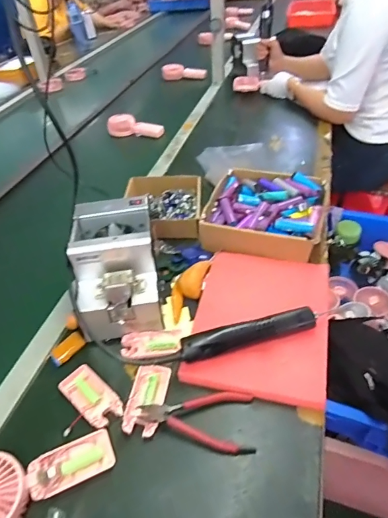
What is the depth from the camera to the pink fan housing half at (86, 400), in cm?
52.3
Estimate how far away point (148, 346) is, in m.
0.581
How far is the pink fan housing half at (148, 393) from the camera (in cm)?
51.1
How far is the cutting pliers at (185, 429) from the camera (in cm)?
49.1
